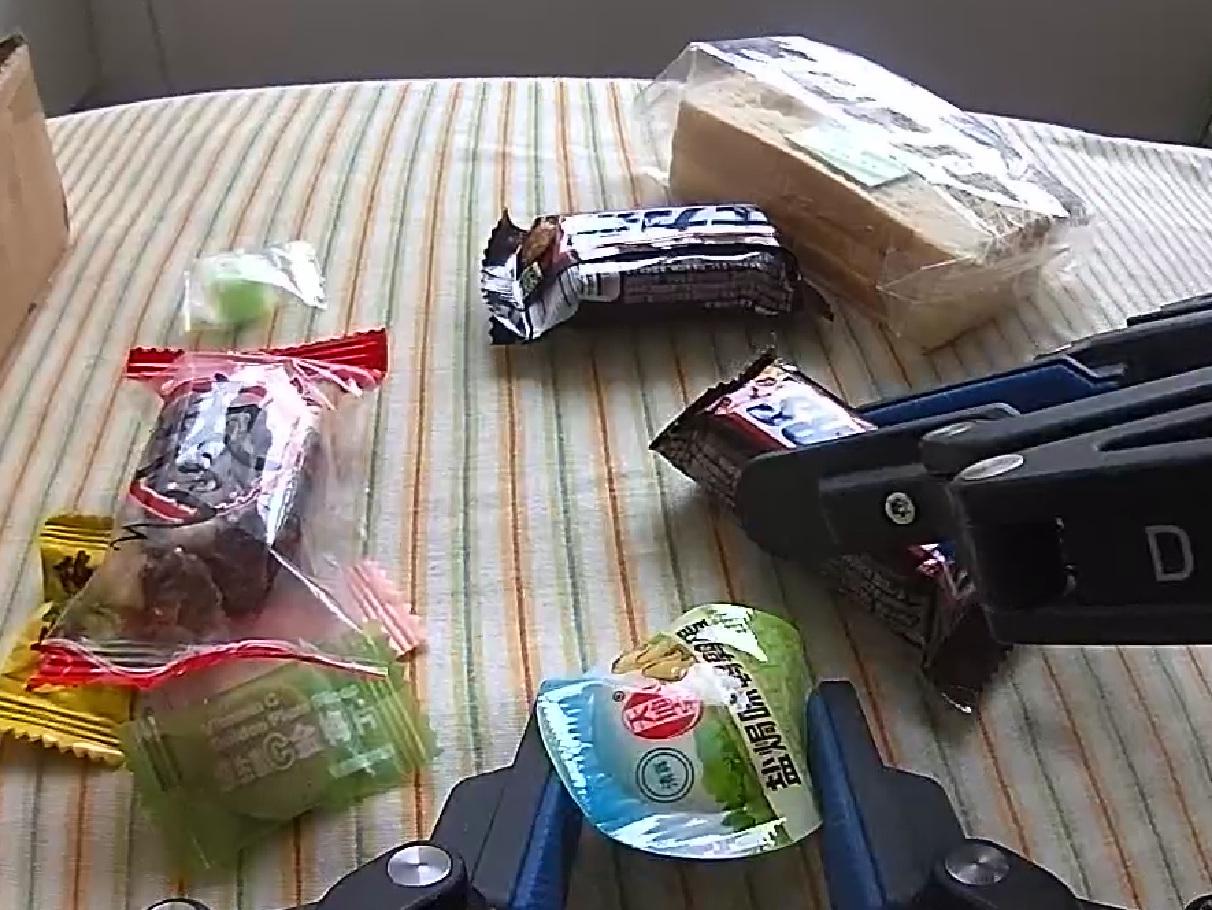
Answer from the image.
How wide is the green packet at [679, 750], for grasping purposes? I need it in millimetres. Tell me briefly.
The estimated width of the green packet at [679, 750] is 33 mm.

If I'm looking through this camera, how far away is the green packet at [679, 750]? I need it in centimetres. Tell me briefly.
From where the picture was taken, the green packet at [679, 750] is about 10.0 cm away.

